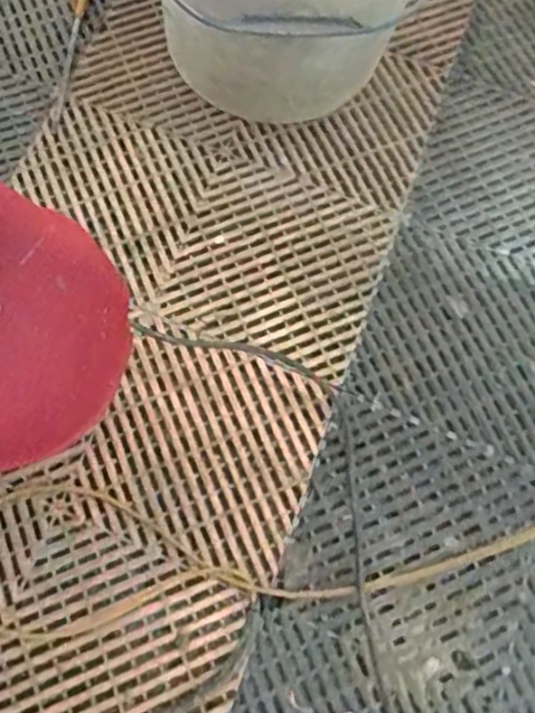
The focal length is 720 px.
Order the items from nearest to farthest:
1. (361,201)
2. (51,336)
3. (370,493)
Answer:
(51,336) → (370,493) → (361,201)

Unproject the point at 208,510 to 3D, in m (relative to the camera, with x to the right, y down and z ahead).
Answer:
(-0.055, 0.136, 0.668)

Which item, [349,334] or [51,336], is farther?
[349,334]

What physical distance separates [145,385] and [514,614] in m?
0.377

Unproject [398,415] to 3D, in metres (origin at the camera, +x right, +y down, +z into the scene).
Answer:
(0.122, 0.053, 0.711)

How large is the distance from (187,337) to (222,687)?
0.301m

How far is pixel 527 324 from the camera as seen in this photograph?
0.738m

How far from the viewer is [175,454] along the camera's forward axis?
0.679 m

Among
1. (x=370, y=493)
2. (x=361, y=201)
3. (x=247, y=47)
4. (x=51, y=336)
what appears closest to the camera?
(x=51, y=336)

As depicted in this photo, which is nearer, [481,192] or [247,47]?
[247,47]

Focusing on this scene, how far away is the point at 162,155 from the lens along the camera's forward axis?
2.460 feet

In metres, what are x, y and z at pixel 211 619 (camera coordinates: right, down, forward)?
(-0.050, 0.221, 0.648)

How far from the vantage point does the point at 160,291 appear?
71.4cm

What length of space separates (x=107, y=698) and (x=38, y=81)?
614 mm

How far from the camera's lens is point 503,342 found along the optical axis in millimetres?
734

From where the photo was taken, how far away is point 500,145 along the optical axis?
30.85 inches

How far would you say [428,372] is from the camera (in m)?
0.722

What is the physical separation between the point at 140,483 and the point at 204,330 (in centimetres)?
15.7

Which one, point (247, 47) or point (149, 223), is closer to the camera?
point (247, 47)

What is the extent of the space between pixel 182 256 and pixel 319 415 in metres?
0.207

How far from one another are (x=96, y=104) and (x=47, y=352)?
0.520 m

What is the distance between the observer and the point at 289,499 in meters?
0.681

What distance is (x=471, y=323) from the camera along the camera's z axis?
29.08 inches
